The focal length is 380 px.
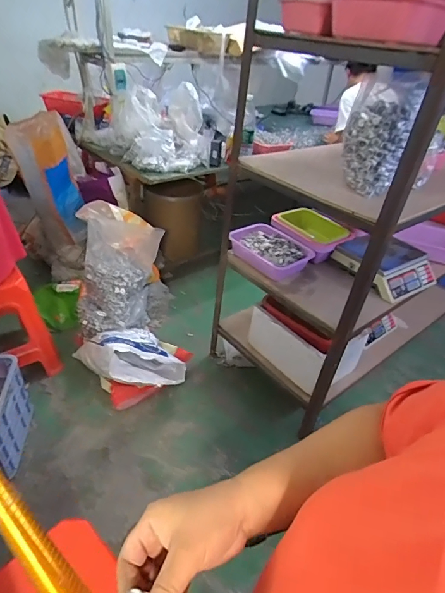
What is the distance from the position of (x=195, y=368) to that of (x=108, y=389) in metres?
0.381

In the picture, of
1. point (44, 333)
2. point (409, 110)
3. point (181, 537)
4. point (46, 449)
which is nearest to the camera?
point (181, 537)

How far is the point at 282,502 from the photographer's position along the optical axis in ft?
1.066

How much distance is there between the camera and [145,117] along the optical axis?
5.949 ft

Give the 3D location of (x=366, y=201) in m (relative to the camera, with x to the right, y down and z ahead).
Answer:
(0.387, -0.255, 1.012)

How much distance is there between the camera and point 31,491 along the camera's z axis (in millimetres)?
1288

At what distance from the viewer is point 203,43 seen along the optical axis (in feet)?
6.511

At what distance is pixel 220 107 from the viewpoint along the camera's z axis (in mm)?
2225

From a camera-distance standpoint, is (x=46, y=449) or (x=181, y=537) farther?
(x=46, y=449)

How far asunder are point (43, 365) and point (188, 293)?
88.6cm

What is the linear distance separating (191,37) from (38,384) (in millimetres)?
1893

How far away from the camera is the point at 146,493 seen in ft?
4.218

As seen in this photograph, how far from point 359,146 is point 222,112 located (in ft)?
4.841

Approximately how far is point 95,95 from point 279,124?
1.109m

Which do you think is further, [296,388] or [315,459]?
[296,388]

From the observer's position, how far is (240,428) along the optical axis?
1524 mm

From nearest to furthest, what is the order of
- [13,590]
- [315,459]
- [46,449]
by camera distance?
[315,459]
[13,590]
[46,449]

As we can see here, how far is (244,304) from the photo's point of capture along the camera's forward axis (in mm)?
1902

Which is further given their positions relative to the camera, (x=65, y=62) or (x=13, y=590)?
(x=65, y=62)

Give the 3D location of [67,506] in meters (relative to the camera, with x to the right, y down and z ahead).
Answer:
(-0.527, 0.713, 1.284)

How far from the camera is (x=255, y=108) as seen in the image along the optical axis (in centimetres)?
228.8

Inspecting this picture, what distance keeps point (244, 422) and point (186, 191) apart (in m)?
1.393

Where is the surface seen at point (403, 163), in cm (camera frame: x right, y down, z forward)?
(41.7, -30.6, 87.1)
